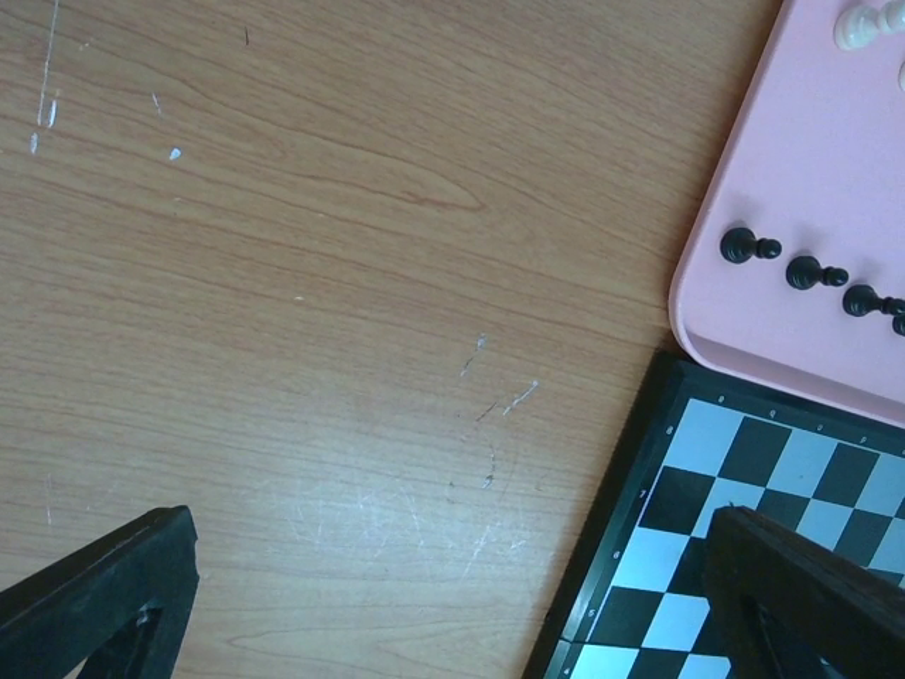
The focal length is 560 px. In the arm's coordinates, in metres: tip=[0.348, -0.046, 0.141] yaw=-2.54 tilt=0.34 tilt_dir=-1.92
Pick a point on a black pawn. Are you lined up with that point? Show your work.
Black pawn: at (806, 272)
Where the gripper would land: (360, 355)
Gap right in the image ~ 0.200 m
Gap up in the image ~ 0.028 m
Image right, in the arm's axes = (cos(yaw), sin(yaw)) = (cos(-2.54), sin(-2.54)) = (-0.824, -0.566)
Image up, in the arm's axes = (-sin(yaw), cos(yaw)) = (0.566, -0.824)
Move = gap right * image right + gap up * image up = 0.200 * (-0.824, -0.566) + 0.028 * (0.566, -0.824) = (-0.149, -0.136) m
New position = tip + move = (0.348, -0.046) + (-0.149, -0.136) = (0.199, -0.182) m
Distance to move = sqrt((-0.149)**2 + (-0.136)**2) = 0.202 m
Lined up (within 0.02 m)? 0.202 >= 0.02, so no
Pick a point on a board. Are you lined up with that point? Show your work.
Board: at (711, 439)
Where the gripper would land: (360, 355)
Gap right in the image ~ 0.155 m
Gap up in the image ~ -0.047 m
Image right, in the arm's axes = (cos(yaw), sin(yaw)) = (cos(-2.54), sin(-2.54)) = (-0.824, -0.566)
Image up, in the arm's axes = (-sin(yaw), cos(yaw)) = (0.566, -0.824)
Move = gap right * image right + gap up * image up = 0.155 * (-0.824, -0.566) + (-0.047) * (0.566, -0.824) = (-0.154, -0.049) m
New position = tip + move = (0.348, -0.046) + (-0.154, -0.049) = (0.194, -0.095) m
Distance to move = sqrt((-0.154)**2 + (-0.049)**2) = 0.162 m
Lined up (within 0.02 m)? 0.162 >= 0.02, so no
